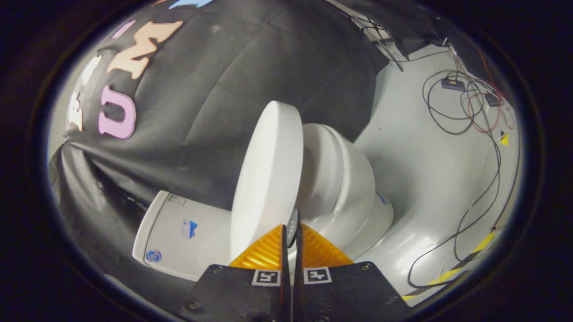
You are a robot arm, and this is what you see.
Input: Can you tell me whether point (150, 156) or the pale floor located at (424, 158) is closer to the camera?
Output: pale floor located at (424, 158)
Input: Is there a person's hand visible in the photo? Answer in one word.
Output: No
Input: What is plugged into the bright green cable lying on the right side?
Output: The cables there are black and red, not green.
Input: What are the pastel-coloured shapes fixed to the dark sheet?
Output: They are cut-out letters.
